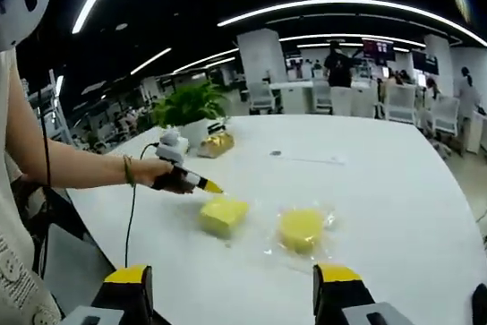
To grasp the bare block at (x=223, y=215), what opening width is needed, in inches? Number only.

3.8

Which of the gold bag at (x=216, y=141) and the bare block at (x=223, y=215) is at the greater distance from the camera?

gold bag

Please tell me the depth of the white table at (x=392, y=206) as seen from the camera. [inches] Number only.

12.5

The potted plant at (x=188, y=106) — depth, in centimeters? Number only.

77.7

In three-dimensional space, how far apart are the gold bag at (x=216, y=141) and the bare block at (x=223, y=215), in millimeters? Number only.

436

